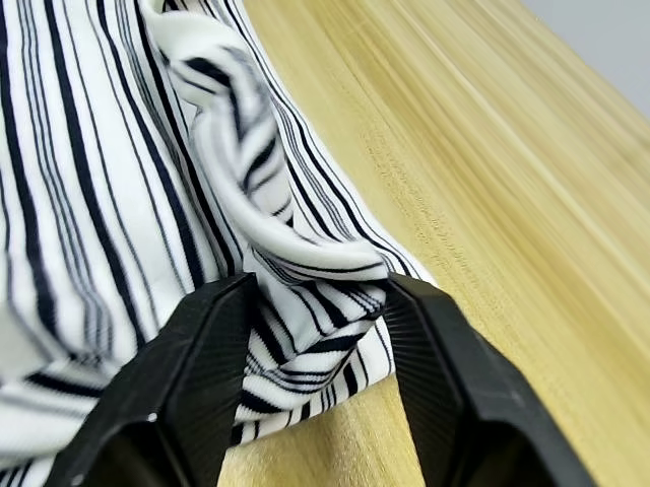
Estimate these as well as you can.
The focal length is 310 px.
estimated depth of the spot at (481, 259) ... 16.6 cm.
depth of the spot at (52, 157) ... 9.9 cm.
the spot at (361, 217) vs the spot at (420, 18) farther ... The spot at (420, 18).
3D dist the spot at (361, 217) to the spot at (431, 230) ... 4.3 cm.
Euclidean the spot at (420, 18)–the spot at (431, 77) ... 13.4 cm.
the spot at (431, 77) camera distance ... 26.7 cm.
